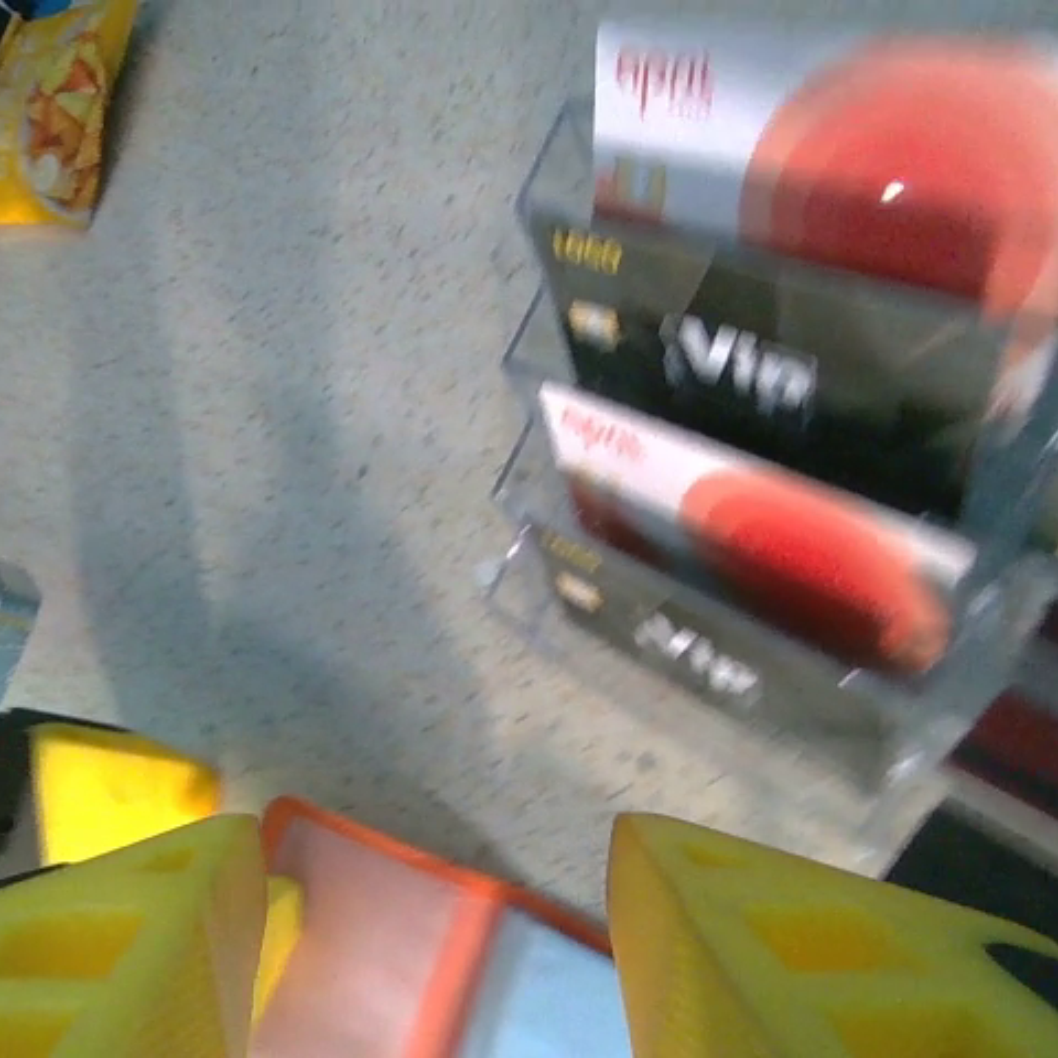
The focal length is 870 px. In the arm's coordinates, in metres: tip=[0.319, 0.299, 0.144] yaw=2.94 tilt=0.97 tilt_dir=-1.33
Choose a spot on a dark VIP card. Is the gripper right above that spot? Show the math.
Dark VIP card: at (847, 380)
Spot straight below the gripper: (752, 868)
Error right in the picture ≈ 0.046 m
Error up in the picture ≈ 0.075 m
Picture right, in the arm's axes = (cos(yaw), sin(yaw)) = (cos(2.94), sin(2.94)) = (-0.980, 0.200)
Picture up, in the arm's axes = (-sin(yaw), cos(yaw)) = (-0.200, -0.980)
Move = error right × picture right + error up × picture up = 0.046 × (-0.980, 0.200) + 0.075 × (-0.200, -0.980) = (-0.060, -0.064) m
Goal = tip + move = (0.319, 0.299) + (-0.060, -0.064) = (0.259, 0.235) m
Distance to move = √((-0.060)² + (-0.064)²) = 0.088 m
Lined up (within 0.02 m)? 0.088 ≥ 0.02, so no
